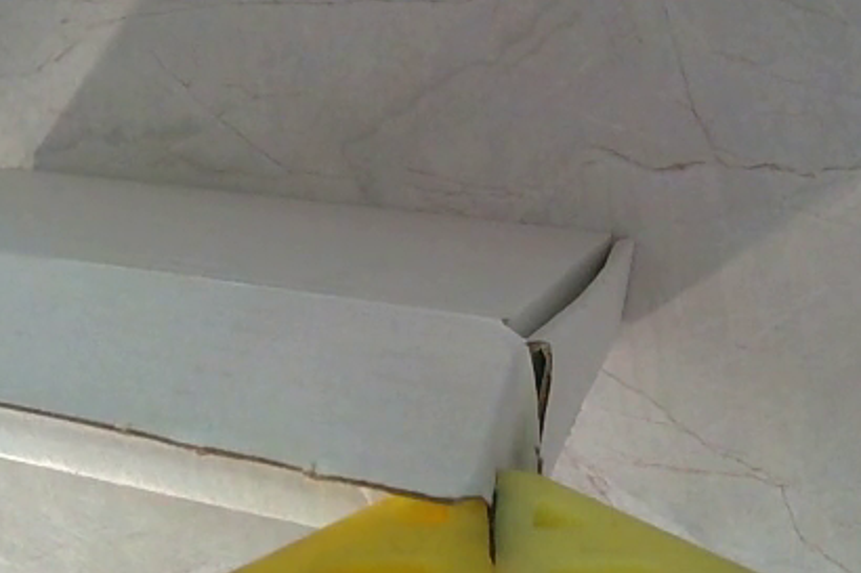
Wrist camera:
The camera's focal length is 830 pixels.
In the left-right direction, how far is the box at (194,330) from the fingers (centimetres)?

Just about 3.9 cm left.

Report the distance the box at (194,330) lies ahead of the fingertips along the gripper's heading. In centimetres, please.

Approximately 2.3 cm.

